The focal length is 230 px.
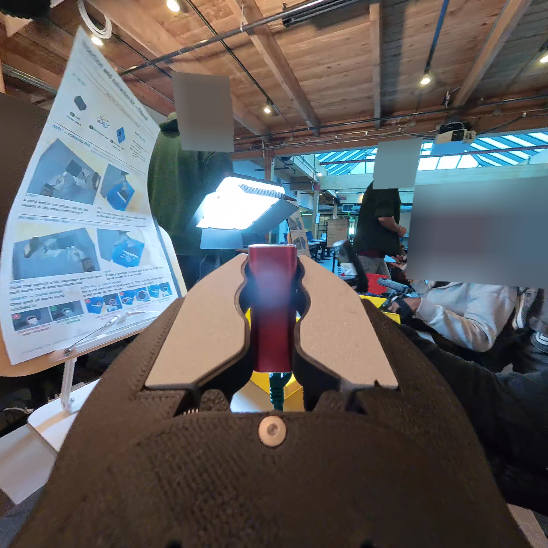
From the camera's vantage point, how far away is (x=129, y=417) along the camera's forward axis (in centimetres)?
5.6

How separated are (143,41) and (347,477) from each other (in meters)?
4.075

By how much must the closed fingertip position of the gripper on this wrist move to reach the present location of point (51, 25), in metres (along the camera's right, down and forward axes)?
(-2.667, -2.970, 2.615)

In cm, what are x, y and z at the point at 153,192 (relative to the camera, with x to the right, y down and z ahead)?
(-43.2, -29.4, 82.8)

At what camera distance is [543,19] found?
2.491 meters

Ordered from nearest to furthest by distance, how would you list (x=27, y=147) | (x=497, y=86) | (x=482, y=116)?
(x=27, y=147), (x=497, y=86), (x=482, y=116)

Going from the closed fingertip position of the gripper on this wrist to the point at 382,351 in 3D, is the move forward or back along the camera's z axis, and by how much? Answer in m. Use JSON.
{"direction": "back", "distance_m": 0.072}

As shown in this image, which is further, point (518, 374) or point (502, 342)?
point (502, 342)

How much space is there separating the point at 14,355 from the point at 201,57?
14.422ft

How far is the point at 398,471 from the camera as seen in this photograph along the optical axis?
44 mm

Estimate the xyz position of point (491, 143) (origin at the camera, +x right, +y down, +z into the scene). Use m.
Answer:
(4.308, -2.587, 4.545)

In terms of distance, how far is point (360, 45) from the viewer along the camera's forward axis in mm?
2942

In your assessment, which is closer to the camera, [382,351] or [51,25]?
[382,351]

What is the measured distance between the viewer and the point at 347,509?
0.040 m

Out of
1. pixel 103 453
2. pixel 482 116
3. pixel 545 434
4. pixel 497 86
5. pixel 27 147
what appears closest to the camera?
pixel 103 453

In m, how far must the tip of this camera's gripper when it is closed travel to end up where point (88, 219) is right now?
0.462

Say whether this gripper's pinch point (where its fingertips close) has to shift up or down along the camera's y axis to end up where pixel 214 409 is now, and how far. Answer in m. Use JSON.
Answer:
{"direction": "down", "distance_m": 0.042}

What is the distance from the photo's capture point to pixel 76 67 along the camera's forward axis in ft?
1.271

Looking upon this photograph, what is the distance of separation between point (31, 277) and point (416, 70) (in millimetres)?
4817

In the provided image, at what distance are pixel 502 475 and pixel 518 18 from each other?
12.913 ft

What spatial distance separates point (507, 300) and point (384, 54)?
3809mm

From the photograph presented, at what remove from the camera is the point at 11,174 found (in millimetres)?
360

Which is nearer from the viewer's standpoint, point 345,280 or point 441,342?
point 345,280

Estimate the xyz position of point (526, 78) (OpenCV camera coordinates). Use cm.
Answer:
(366.8, -283.8, 334.5)

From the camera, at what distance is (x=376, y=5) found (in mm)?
2145

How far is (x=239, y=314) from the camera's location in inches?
3.37

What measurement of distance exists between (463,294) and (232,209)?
0.997 m
